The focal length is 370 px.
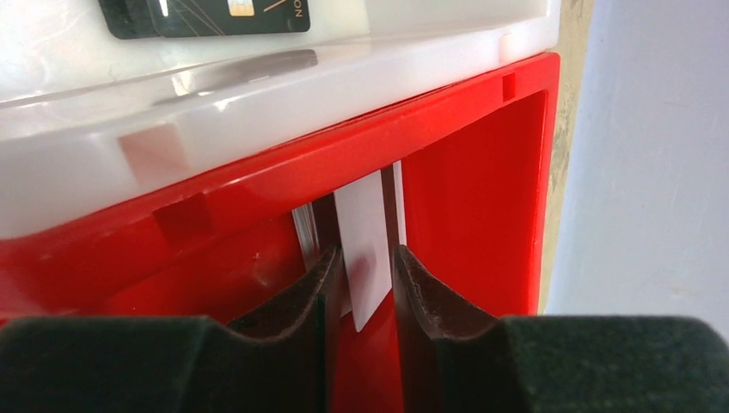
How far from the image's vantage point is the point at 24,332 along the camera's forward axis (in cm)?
3.3

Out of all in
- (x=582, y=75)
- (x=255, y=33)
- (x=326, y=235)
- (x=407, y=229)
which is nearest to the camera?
(x=255, y=33)

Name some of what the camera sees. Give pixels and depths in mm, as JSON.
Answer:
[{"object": "red plastic bin", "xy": [481, 172], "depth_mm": 153}, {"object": "pale thin rectangular card", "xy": [365, 215], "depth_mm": 166}, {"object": "white plastic bin", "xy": [258, 95], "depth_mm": 55}]

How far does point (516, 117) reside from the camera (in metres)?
0.133

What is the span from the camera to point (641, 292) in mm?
394

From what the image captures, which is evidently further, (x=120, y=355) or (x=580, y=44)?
(x=580, y=44)

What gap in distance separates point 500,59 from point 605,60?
1.107ft

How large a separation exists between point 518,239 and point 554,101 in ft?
0.183

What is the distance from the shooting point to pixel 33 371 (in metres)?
0.031

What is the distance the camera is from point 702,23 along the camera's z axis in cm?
30.8

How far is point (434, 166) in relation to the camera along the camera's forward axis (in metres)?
0.171

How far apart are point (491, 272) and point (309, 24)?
128 millimetres

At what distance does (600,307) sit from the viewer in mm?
430

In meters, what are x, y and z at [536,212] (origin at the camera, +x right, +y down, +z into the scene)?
(0.063, 0.000, 0.143)

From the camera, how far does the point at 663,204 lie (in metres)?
0.359

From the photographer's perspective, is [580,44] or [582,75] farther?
[582,75]

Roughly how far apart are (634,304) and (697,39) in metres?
0.262

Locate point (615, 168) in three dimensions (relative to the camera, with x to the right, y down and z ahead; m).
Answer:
(0.251, -0.046, 0.382)
